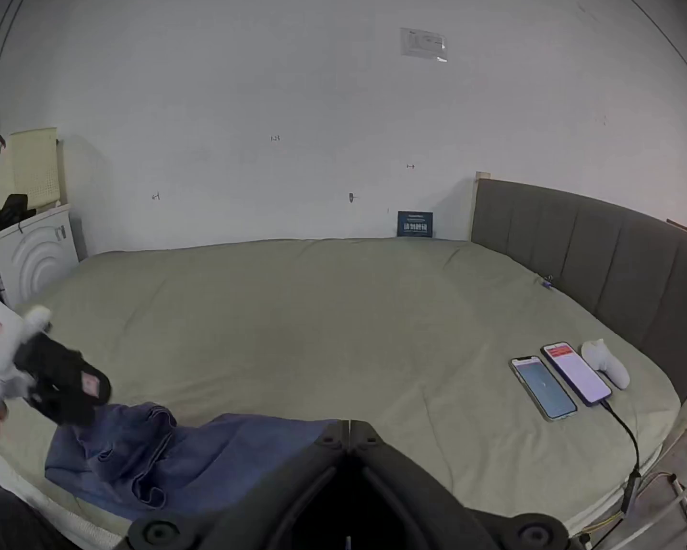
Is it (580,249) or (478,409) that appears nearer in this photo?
(478,409)

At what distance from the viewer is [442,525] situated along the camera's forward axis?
0.132 feet

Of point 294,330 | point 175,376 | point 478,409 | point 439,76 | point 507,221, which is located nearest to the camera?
point 478,409

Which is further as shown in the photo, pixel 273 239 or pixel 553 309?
pixel 273 239

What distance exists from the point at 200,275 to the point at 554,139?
5.991 feet

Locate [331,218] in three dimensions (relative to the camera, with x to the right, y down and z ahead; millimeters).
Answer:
(-53, -258, 1238)

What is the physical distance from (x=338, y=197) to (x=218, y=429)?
110.3cm

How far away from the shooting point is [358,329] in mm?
508

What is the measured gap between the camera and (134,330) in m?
0.479

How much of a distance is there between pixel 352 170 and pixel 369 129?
20.6 cm

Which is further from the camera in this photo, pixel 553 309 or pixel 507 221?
pixel 507 221

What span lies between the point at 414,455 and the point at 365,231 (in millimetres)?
1089

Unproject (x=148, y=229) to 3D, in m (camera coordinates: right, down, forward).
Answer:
(-1.009, -0.258, 1.180)

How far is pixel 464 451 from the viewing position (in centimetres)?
25.9

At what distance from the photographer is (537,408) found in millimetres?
301

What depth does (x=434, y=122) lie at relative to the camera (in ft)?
3.606

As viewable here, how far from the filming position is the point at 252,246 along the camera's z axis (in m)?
1.074

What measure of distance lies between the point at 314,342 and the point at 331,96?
1.074 m

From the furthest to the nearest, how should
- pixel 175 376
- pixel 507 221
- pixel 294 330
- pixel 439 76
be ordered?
pixel 439 76
pixel 507 221
pixel 294 330
pixel 175 376

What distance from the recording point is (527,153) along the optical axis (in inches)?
45.19

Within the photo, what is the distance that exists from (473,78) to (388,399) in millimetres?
1436

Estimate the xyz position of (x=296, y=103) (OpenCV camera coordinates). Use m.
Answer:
(-0.206, -0.756, 1.046)

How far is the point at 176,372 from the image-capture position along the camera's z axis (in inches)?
14.78
